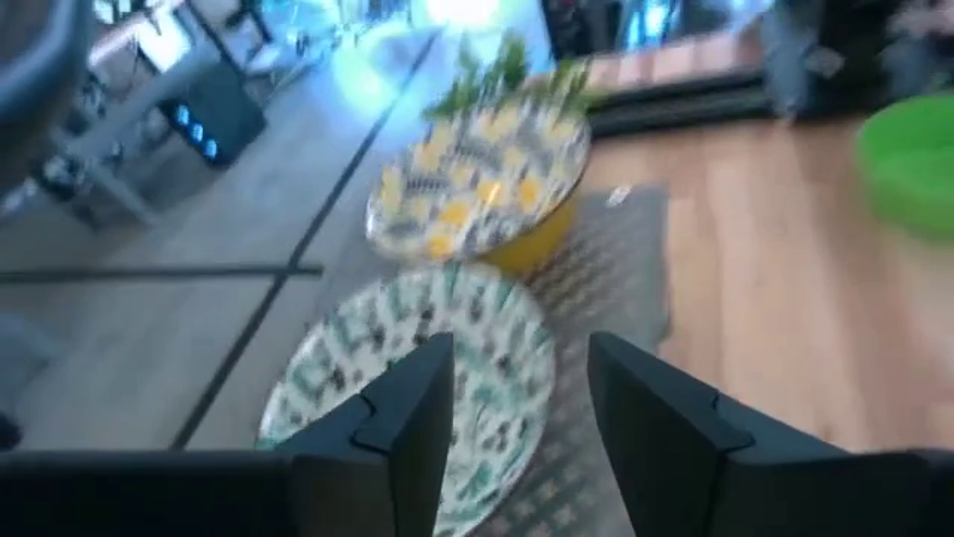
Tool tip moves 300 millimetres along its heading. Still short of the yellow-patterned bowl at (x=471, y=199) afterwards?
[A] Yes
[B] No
[B] No
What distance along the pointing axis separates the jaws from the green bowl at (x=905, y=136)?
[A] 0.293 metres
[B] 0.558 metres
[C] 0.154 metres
[A] 0.293 metres
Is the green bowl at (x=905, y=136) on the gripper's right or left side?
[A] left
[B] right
[B] right
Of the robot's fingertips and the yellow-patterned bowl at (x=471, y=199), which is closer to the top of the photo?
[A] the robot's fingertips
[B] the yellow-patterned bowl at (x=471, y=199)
[B] the yellow-patterned bowl at (x=471, y=199)
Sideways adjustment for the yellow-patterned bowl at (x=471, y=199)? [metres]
left 0.016 metres
